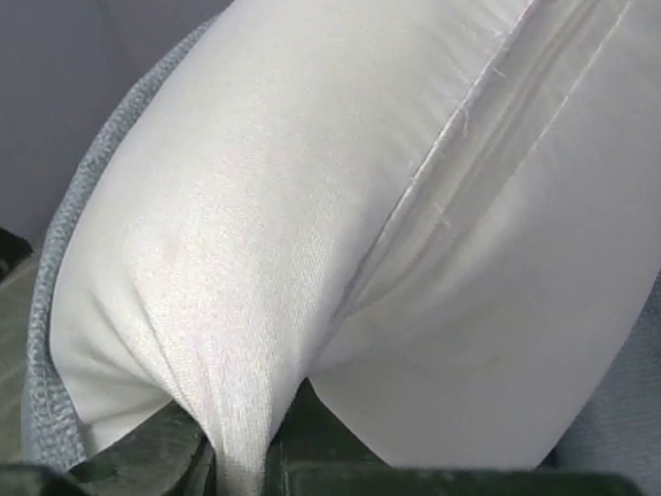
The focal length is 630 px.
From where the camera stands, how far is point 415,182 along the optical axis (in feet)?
0.38

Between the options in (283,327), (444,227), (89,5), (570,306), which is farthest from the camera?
(89,5)

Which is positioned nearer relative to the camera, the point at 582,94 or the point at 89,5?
the point at 582,94

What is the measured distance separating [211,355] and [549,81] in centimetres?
8.9

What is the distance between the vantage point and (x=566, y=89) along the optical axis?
0.14 m

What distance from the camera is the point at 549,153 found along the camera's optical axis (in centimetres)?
13.5

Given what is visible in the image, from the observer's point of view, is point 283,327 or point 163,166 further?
point 163,166

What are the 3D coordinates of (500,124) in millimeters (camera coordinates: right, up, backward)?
(33, 24, -127)

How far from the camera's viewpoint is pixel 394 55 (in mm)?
122

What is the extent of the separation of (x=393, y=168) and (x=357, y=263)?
1.9 centimetres

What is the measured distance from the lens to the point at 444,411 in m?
0.15

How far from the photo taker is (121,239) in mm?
117

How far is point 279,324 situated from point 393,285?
0.03 m

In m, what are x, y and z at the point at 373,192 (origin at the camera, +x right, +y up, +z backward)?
(0.007, 0.009, -0.110)

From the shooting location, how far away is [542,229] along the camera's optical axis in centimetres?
13.9

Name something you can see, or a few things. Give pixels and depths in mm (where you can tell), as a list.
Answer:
- pillowcase (65,231)
- pillow (394,182): 112 mm

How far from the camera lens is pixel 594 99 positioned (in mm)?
142
